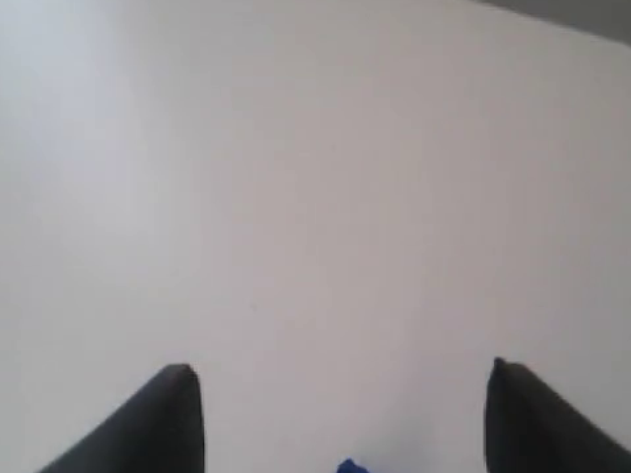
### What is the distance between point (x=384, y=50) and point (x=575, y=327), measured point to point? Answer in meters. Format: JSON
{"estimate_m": 0.172}

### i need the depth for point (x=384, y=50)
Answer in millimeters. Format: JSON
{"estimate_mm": 345}

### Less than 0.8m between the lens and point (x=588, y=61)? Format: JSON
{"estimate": true}

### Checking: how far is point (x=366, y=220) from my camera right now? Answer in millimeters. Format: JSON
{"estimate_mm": 294}

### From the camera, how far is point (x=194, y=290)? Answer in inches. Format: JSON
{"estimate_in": 10.8}

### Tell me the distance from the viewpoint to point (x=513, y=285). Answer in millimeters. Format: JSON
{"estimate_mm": 281}

